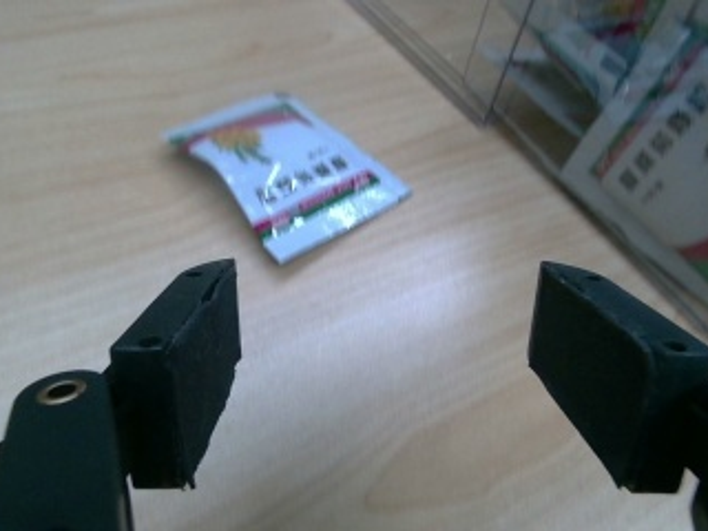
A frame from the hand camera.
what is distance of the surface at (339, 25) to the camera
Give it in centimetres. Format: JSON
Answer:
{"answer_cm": 27.8}
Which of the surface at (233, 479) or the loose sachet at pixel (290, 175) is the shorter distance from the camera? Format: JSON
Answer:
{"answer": "surface at (233, 479)"}
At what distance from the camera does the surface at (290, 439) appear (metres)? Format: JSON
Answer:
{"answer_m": 0.138}
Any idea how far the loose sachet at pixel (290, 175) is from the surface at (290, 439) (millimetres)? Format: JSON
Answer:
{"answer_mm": 98}
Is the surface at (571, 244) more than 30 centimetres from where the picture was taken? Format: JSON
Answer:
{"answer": false}
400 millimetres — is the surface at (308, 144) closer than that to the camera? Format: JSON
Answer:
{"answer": true}
